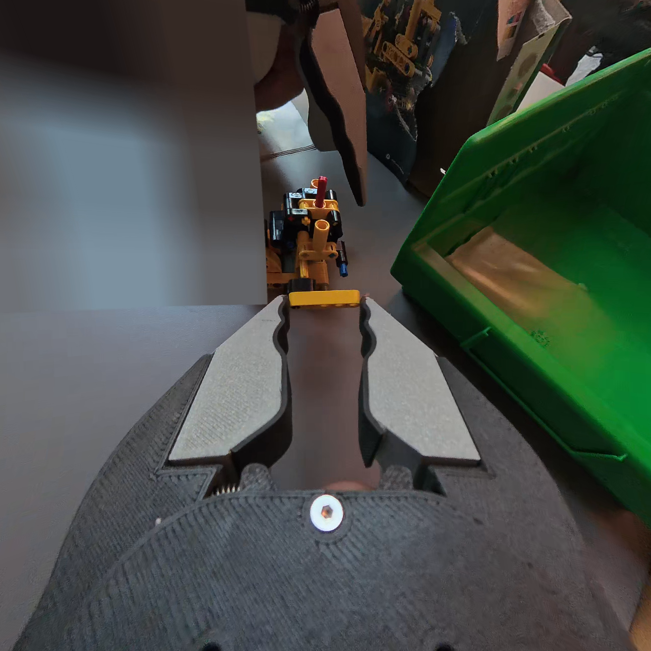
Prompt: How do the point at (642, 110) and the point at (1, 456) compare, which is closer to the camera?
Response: Between the point at (642, 110) and the point at (1, 456), the one that comes first in depth is the point at (1, 456).

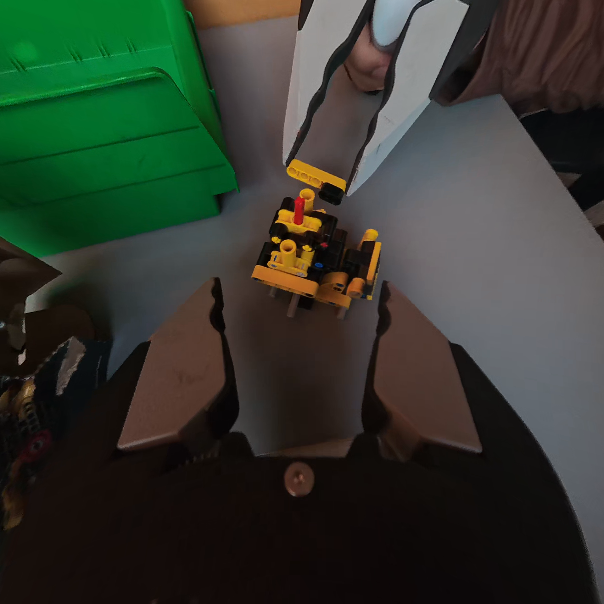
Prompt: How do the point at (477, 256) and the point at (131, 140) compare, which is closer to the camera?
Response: Between the point at (477, 256) and the point at (131, 140), the one that comes first in depth is the point at (131, 140).

